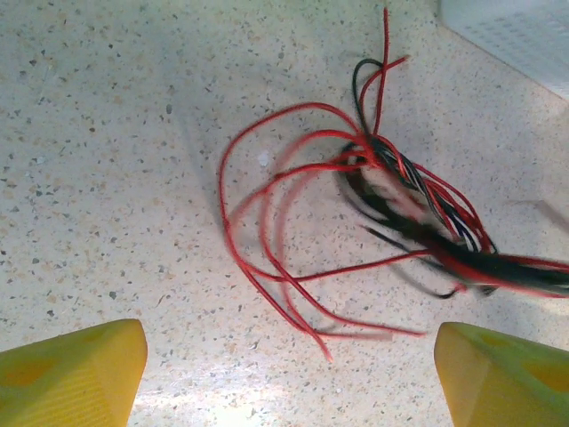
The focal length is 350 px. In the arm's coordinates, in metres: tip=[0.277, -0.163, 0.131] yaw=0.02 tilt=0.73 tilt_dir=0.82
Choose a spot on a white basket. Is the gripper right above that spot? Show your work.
White basket: at (524, 33)
Going straight down, the gripper lands at: (179, 277)
Error right in the image ≈ 0.257 m
Error up in the image ≈ 0.183 m
Image right, in the arm's axes = (cos(yaw), sin(yaw)) = (cos(0.02), sin(0.02)) = (1.000, 0.020)
Image up, in the arm's axes = (-sin(yaw), cos(yaw)) = (-0.020, 1.000)
Move = error right × image right + error up × image up = 0.257 × (1.000, 0.020) + 0.183 × (-0.020, 1.000) = (0.253, 0.188) m
Target = tip + move = (0.277, -0.163) + (0.253, 0.188) = (0.530, 0.025) m
Length of the move = √(0.253² + 0.188²) = 0.315 m
Lined up (within 0.02 m)? 0.315 ≥ 0.02, so no
